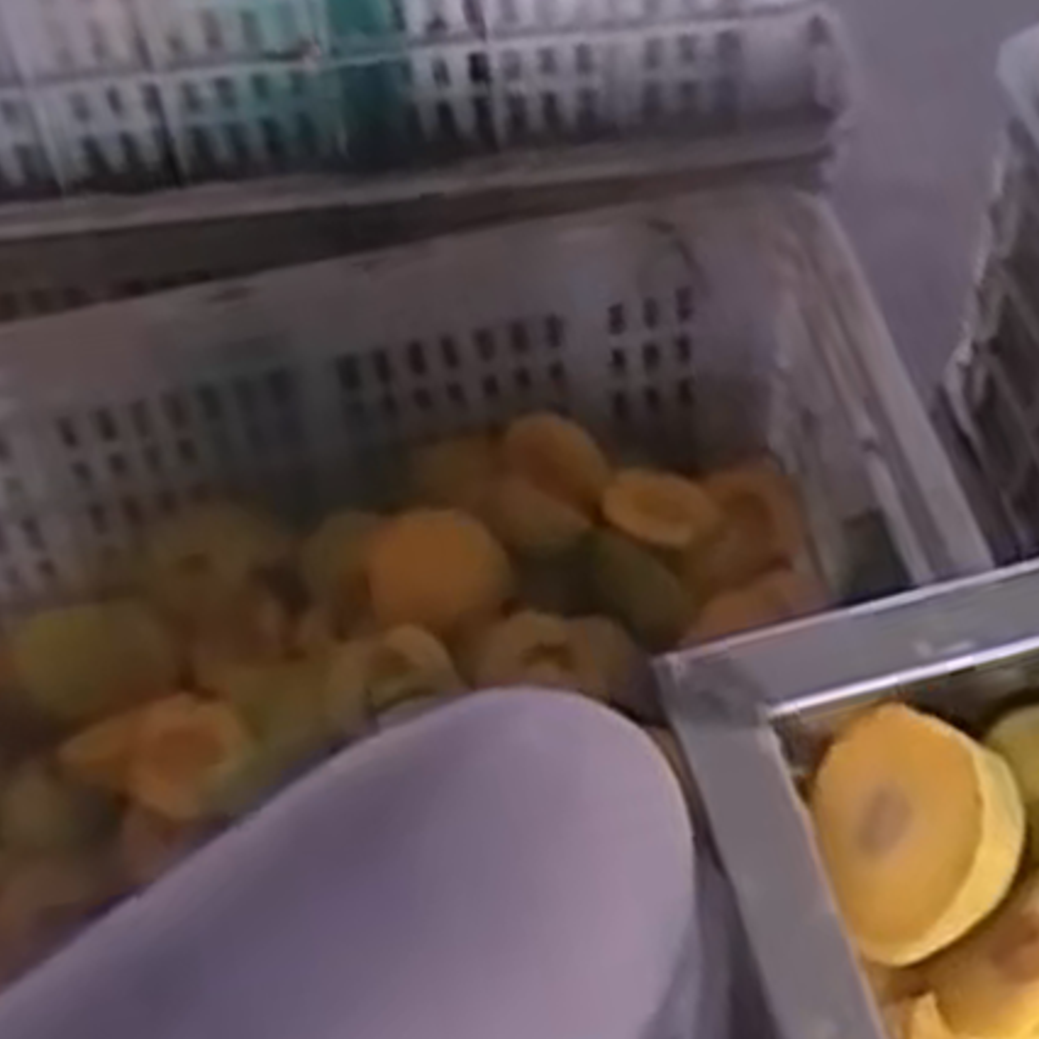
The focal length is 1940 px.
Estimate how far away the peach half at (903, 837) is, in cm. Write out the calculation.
Edge pixels: (899, 704), (899, 971)
Physical size ~ 8.0 cm
Size in pixels = 971 - 704 = 267 px
Distance from the camera = focal length * physical size / size in pixels = 1940 * 8.0 / 267 = 58.1 cm
